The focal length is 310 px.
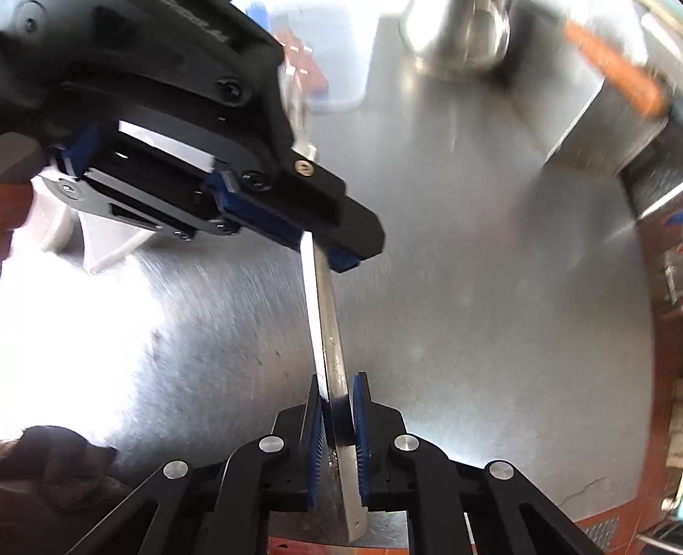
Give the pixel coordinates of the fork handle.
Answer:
[329, 338]

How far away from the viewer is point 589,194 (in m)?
0.197

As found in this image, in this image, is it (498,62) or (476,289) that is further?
(498,62)

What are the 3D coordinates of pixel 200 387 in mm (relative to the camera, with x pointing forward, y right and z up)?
(155, -80, -61)

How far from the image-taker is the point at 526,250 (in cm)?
17.6

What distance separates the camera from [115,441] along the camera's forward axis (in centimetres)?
14.2

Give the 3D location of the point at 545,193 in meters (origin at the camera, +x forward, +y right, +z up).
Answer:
(0.192, 0.153, 0.066)

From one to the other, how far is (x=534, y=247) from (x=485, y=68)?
8.22 inches

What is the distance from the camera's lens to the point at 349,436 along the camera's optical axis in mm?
103

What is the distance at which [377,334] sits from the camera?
0.526 feet

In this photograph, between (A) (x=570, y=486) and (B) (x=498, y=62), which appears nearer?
(A) (x=570, y=486)

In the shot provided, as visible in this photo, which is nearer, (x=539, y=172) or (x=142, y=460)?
(x=142, y=460)

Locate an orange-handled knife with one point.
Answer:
[612, 76]

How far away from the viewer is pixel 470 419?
150mm

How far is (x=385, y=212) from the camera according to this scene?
0.599 ft

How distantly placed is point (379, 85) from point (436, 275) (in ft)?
0.535

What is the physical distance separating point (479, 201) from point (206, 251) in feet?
0.578

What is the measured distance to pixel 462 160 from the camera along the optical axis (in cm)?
19.8

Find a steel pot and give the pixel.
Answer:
(462,22)

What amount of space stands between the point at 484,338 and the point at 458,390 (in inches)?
1.29
